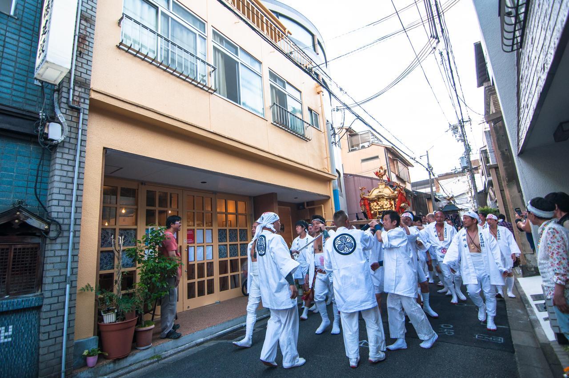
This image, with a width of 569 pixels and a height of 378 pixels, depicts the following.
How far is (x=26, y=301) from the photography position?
373 centimetres

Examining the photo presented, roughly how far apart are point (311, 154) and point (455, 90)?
5304 mm

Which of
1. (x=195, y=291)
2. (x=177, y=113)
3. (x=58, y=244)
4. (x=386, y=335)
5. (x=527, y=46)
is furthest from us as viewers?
(x=195, y=291)

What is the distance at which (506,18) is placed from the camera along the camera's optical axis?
411cm

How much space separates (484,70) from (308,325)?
1319cm

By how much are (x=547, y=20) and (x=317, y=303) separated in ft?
16.3

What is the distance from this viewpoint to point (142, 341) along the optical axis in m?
4.73

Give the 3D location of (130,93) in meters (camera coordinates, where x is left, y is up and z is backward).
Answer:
(2.88, 1.79, -5.51)

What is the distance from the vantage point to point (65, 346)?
3879 mm

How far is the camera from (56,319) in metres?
3.90

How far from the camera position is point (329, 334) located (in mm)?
5191

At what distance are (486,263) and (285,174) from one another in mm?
6004

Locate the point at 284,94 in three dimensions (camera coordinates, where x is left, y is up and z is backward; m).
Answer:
(-0.01, 3.38, -10.57)

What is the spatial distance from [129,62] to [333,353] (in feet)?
20.3

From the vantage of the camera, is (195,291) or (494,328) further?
(195,291)

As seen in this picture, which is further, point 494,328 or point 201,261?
point 201,261

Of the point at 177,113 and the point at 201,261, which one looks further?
the point at 201,261

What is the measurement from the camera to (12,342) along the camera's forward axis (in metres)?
3.61

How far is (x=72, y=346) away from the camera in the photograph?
13.0 feet

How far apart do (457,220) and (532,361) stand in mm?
15507

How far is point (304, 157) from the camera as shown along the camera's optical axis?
10672 mm

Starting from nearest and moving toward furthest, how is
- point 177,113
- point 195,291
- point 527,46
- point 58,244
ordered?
point 527,46 < point 58,244 < point 177,113 < point 195,291

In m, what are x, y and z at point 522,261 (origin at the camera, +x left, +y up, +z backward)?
(-7.16, -2.18, -8.84)
